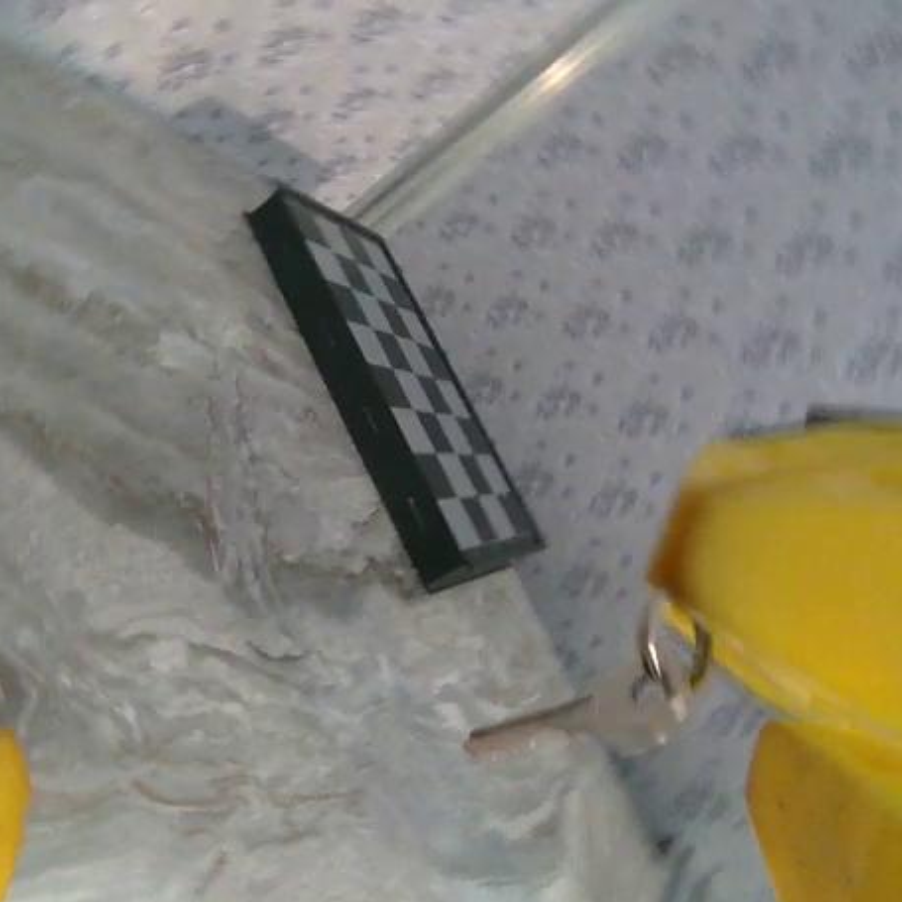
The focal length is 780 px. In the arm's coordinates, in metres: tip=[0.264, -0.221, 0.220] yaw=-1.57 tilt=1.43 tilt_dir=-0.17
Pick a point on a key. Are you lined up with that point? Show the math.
Key: at (585, 718)
Spot straight below the gripper: left of the image
Gap right in the image ~ 0.024 m
Gap up in the image ~ 0.012 m
Image right, in the arm's axes = (cos(yaw), sin(yaw)) = (cos(-1.57), sin(-1.57)) = (0.001, -1.000)
Image up, in the arm's axes = (-sin(yaw), cos(yaw)) = (1.000, 0.001)
Move = gap right * image right + gap up * image up = 0.024 * (0.001, -1.000) + 0.012 * (1.000, 0.001) = (0.012, -0.024) m
New position = tip + move = (0.264, -0.221) + (0.012, -0.024) = (0.276, -0.245) m
Distance to move = sqrt(0.012**2 + (-0.024)**2) = 0.027 m
Lined up (within 0.02 m)? 0.027 >= 0.02, so no
